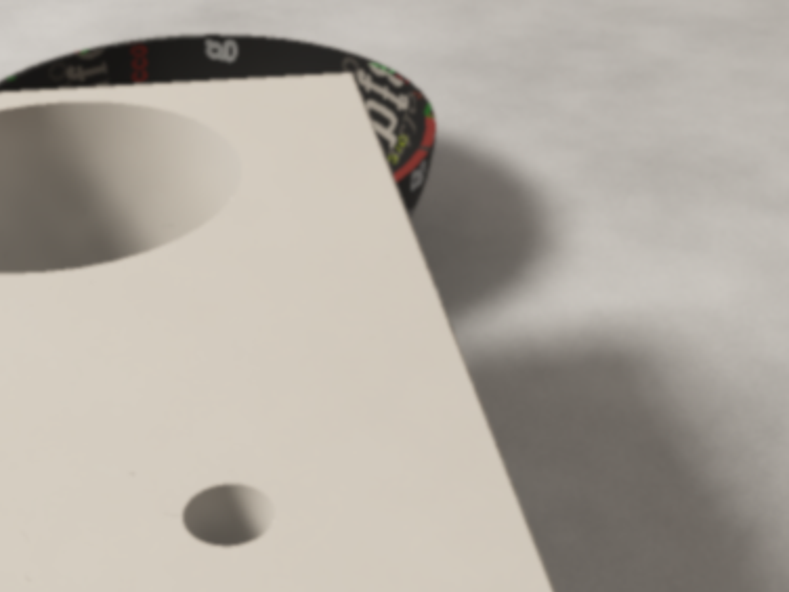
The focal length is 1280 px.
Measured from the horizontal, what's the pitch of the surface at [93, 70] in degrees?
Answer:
83
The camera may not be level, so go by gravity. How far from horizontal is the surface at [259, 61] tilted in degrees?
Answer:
82
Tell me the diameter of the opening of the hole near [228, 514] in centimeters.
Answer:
0.9
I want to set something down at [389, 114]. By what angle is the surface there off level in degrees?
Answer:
77
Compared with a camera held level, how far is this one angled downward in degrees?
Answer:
32
